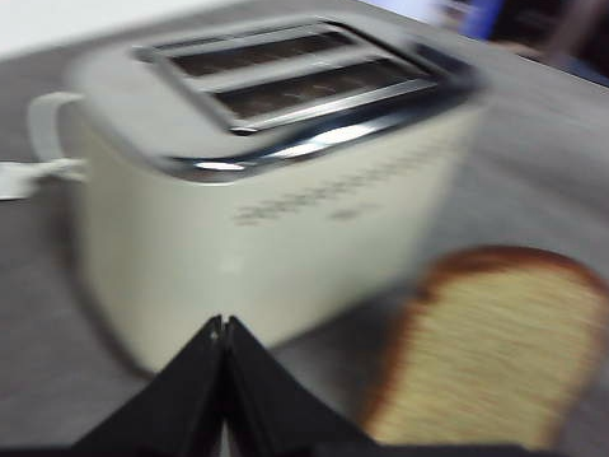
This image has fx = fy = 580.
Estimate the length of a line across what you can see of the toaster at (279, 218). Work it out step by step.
Actual size ≈ 21.7 cm
Edge pixels: (238, 23), (303, 330)
Size in pixels = √((303 - 238)² + (330 - 23)²) = 314 px
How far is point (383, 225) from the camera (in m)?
0.37
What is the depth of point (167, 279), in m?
0.31
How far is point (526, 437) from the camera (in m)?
0.34
